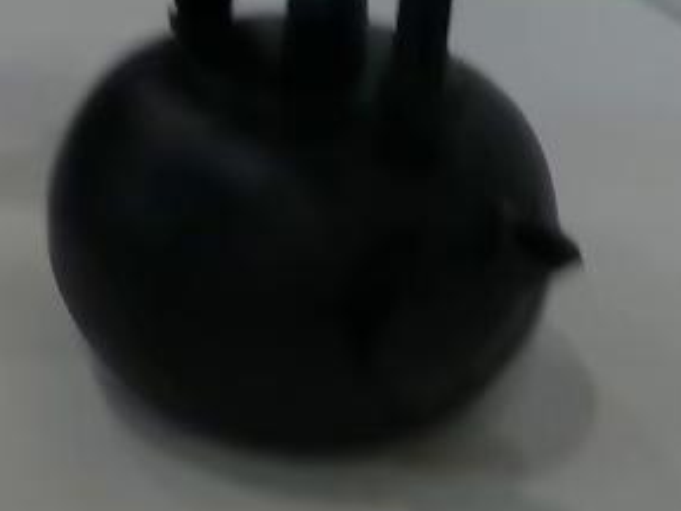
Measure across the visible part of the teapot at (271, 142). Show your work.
Actual size ~ 11.4 cm
Endpoints: (49, 206), (488, 80)
Size in pixels = sqrt((488 - 49)**2 + (206 - 80)**2) = 457 px
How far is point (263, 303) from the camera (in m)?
0.322
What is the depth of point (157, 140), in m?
0.334
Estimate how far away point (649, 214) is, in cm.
51.0
